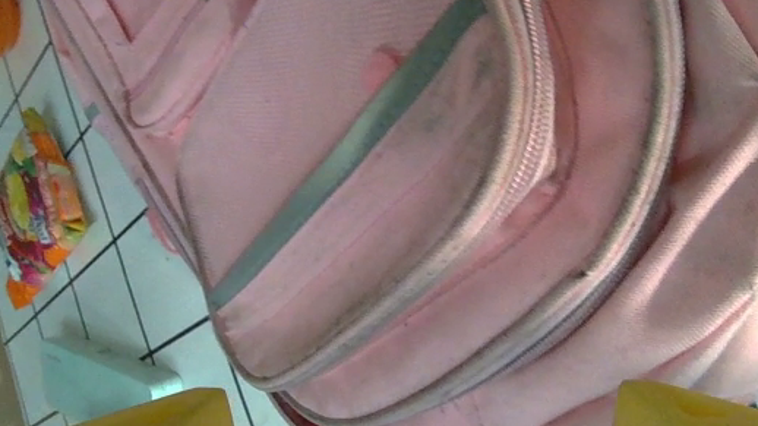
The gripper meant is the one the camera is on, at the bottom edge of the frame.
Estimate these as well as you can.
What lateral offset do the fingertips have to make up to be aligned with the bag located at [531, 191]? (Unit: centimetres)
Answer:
right: 3.0
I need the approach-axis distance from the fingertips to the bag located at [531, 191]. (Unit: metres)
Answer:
0.067
